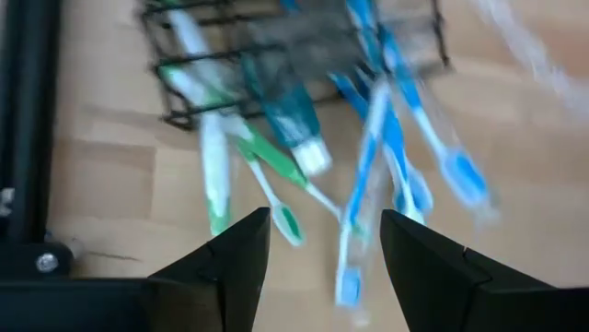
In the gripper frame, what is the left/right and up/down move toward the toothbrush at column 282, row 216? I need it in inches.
left 0.8, down 1.7

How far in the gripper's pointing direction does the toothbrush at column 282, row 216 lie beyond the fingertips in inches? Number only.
3.1

